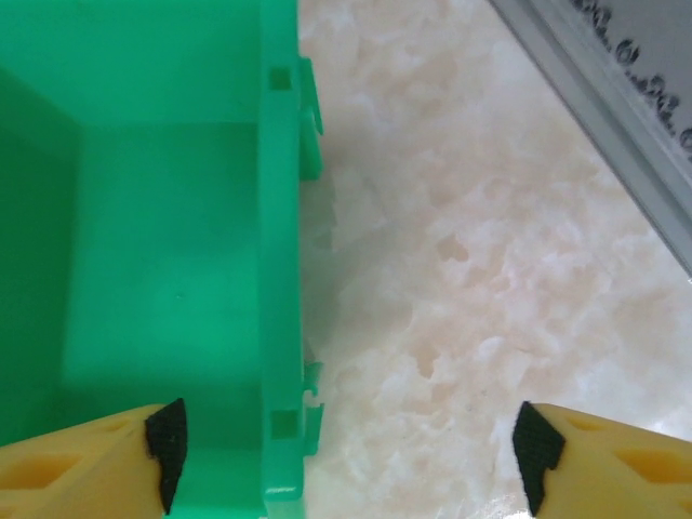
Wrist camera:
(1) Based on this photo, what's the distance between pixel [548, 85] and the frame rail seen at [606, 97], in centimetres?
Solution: 2.6 cm
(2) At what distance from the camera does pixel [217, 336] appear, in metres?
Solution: 0.184 m
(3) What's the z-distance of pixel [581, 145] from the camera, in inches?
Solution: 7.6 in
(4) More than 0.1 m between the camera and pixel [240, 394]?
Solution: yes
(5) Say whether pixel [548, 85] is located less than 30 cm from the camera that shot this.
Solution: yes
